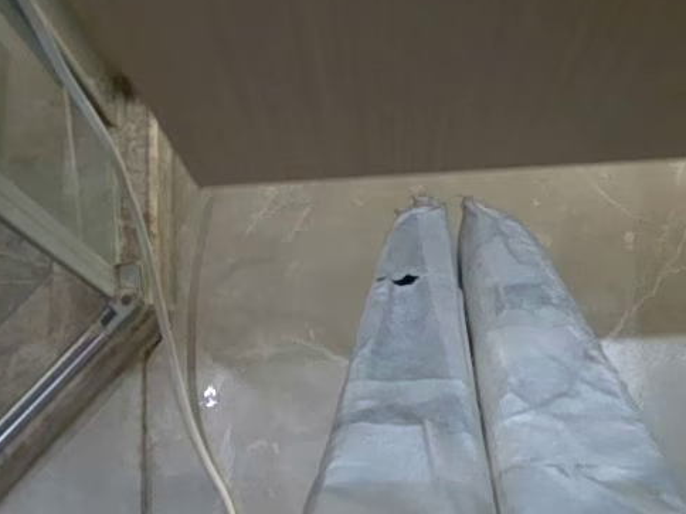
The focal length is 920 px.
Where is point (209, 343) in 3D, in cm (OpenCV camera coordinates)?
(-9.7, 6.4, 67.7)

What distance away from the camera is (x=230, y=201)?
706 millimetres

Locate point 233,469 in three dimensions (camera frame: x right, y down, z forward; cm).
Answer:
(-7.7, 15.0, 65.0)

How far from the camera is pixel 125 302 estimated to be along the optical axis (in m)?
0.637

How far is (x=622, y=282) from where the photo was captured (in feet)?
2.212

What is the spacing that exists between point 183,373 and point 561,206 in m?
0.306

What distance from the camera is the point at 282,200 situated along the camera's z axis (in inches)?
27.69

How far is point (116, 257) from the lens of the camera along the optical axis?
0.651 metres

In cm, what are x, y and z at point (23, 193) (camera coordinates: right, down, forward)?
(-16.4, -3.2, 48.2)

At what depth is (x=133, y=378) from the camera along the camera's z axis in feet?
2.197

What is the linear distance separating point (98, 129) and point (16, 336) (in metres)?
0.154

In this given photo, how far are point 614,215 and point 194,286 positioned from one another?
317 millimetres

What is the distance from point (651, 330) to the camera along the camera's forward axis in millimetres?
663

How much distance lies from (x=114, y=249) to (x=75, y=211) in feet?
0.269

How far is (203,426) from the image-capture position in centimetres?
66.0

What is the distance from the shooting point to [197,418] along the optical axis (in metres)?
0.661
